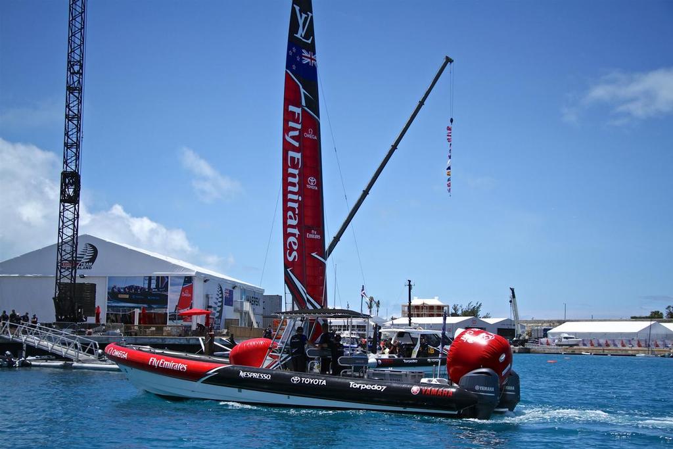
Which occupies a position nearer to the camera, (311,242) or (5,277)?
(311,242)

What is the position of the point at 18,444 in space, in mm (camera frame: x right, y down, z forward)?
(-6204, 4286, 13602)

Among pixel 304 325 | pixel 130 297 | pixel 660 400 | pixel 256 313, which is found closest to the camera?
pixel 304 325

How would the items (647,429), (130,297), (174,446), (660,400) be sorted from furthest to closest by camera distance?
(130,297), (660,400), (647,429), (174,446)

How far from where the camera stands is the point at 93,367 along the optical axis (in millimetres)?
30734

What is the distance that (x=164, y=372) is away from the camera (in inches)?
751

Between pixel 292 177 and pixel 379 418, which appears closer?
pixel 379 418

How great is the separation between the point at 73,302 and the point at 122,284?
318 centimetres

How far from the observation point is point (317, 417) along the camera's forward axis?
54.4 feet

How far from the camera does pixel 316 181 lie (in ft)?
70.2

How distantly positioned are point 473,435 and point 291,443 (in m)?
3.89

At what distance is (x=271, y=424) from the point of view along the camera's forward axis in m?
15.8

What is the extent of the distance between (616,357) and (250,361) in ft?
219

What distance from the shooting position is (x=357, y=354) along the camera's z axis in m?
19.1

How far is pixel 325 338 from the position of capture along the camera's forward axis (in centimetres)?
1872

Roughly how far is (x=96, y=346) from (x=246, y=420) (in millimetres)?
20468

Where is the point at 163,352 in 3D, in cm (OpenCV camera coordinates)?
(-525, 387, 2112)

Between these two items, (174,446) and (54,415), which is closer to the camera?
(174,446)

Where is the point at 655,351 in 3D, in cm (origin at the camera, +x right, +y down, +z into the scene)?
(3612, 1436, 7888)

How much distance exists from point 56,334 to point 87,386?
15.7 metres

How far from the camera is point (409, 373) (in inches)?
722

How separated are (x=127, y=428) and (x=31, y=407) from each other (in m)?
4.69

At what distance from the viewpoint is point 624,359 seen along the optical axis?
72.1 meters
